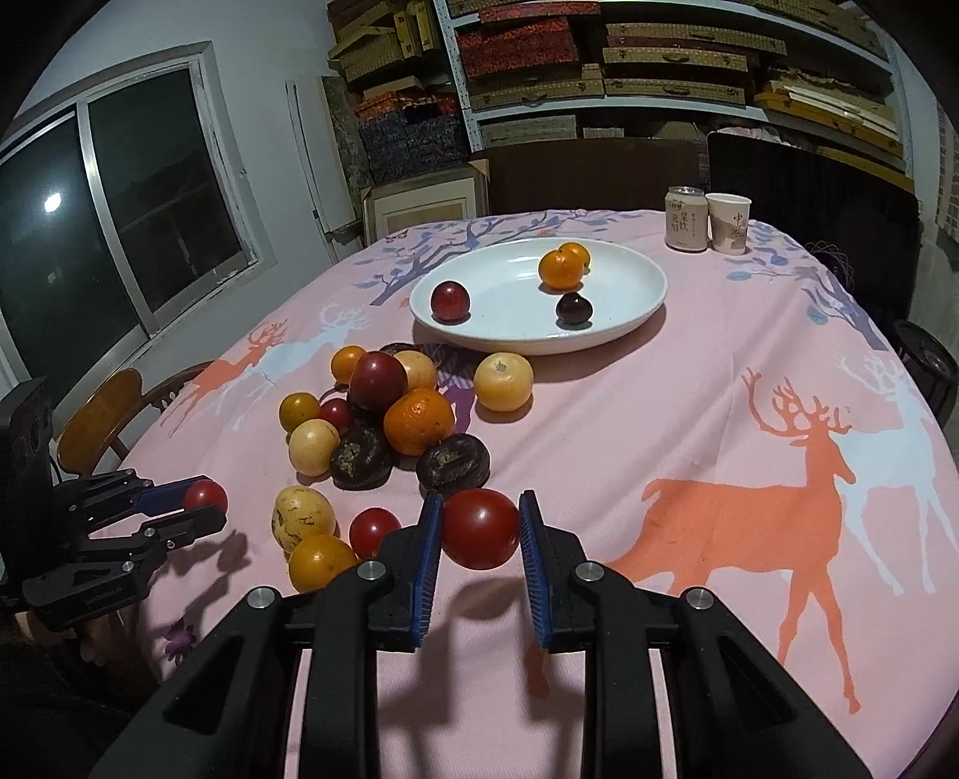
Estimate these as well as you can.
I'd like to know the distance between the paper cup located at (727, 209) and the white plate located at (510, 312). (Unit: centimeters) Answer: Approx. 35.7cm.
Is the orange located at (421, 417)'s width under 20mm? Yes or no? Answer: No.
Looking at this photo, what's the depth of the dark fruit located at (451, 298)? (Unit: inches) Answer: Approx. 13.2in.
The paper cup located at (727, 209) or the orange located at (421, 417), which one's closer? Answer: The orange.
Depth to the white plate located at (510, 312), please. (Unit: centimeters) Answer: Approx. 35.4cm.
